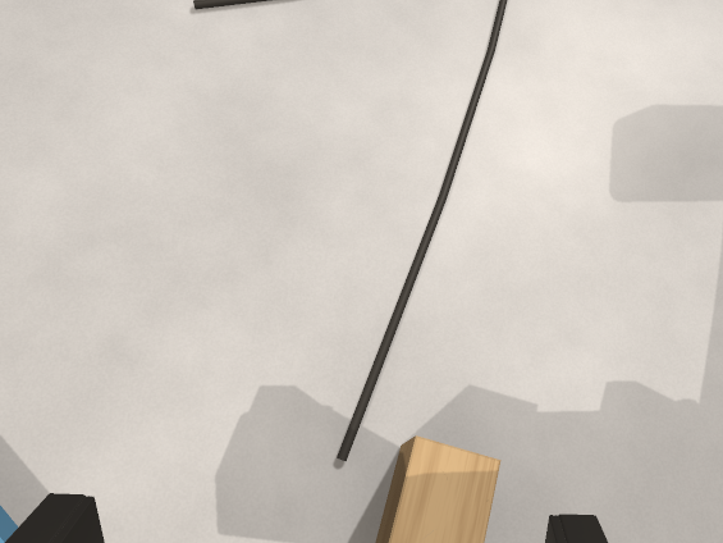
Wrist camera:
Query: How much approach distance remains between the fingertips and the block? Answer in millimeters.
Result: 20
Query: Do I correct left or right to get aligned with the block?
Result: right
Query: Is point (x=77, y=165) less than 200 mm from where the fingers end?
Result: Yes.
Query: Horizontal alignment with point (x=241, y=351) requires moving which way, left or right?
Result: left
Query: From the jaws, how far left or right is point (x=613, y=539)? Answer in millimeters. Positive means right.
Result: +76
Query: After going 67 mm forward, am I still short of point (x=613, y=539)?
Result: No.
